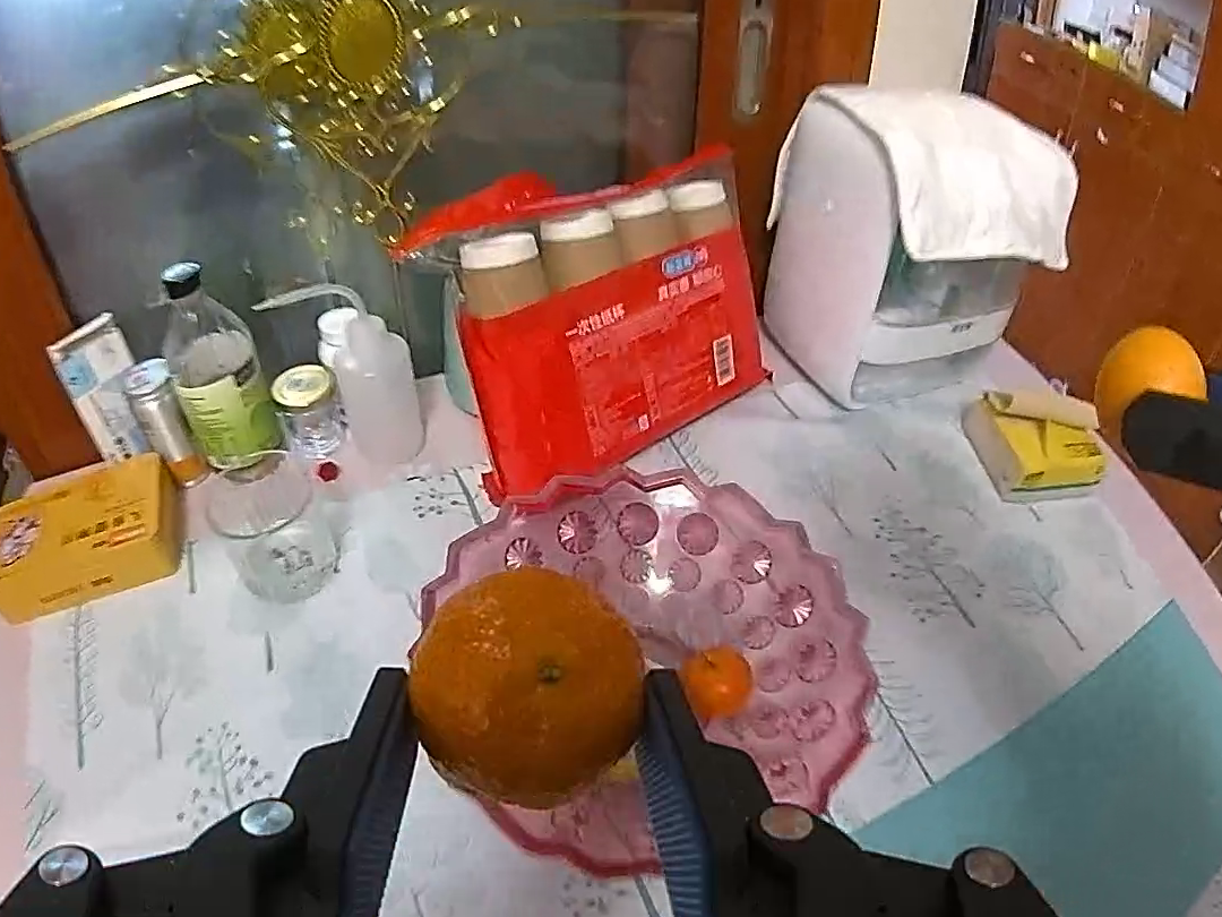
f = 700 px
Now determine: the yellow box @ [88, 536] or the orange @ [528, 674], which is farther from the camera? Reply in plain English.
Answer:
Measured from the camera, the farther of the yellow box @ [88, 536] and the orange @ [528, 674] is the yellow box.
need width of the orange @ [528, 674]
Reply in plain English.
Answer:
The orange @ [528, 674] is approximately 37 mm in width.
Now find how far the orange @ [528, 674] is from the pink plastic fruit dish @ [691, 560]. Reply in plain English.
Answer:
Between the pink plastic fruit dish @ [691, 560] and the orange @ [528, 674], the distance is 395 mm.
